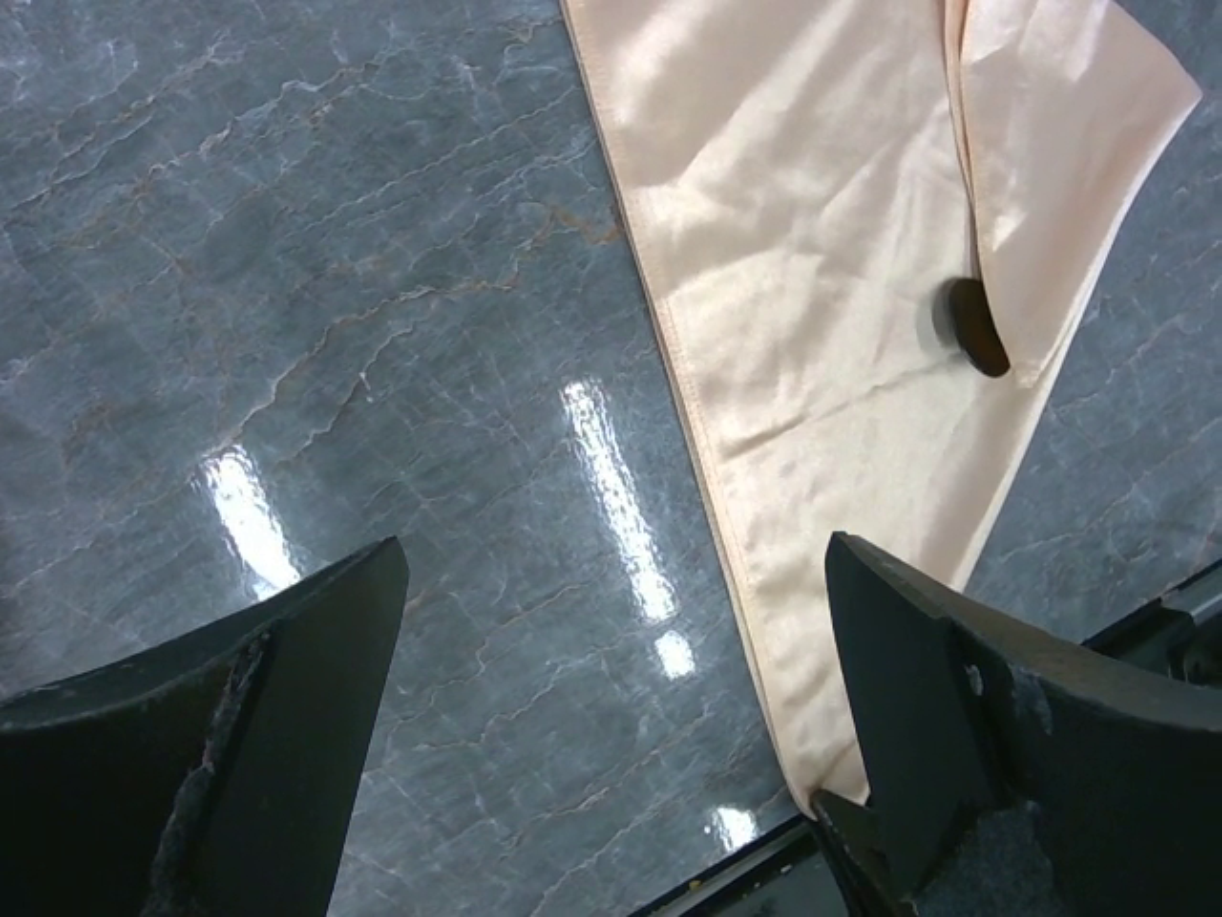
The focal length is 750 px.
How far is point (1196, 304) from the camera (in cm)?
43.5
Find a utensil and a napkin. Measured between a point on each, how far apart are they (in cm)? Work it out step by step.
Utensil: pixel (978, 325), depth ≈ 36.8 cm
Napkin: pixel (821, 287), depth ≈ 34.8 cm
Gap across the image ≈ 8.4 cm
Depth gap = 36.8 − 34.8 = 2.0 cm
Distance = √(gap across the image² + depth gap²) = √(8.4² + 2.0²) = 8.6 cm
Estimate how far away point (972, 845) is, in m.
0.088
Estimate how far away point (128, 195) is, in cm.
25.5
